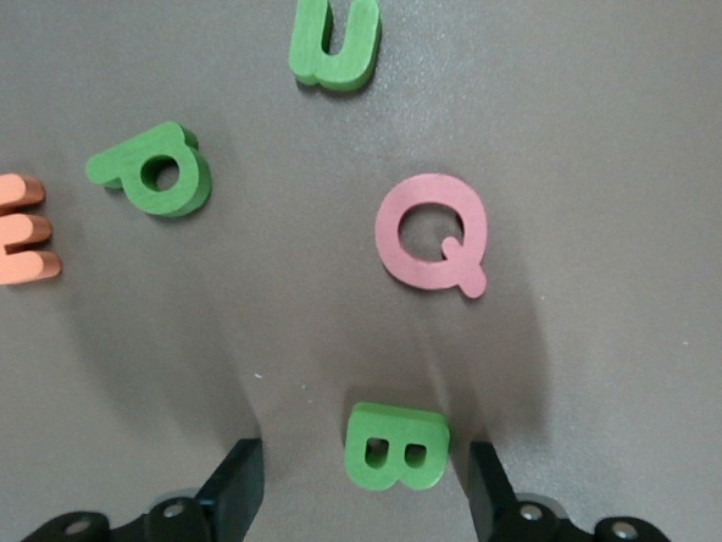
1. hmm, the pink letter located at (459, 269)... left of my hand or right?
To bring the tool in line with the pink letter located at (459, 269), nudge it right.
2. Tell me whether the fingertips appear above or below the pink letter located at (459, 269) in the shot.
In the shot, the fingertips are below the pink letter located at (459, 269).
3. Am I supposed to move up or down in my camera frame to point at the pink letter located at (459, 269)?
In the wrist camera frame, the gripper points at the pink letter located at (459, 269) by going up.
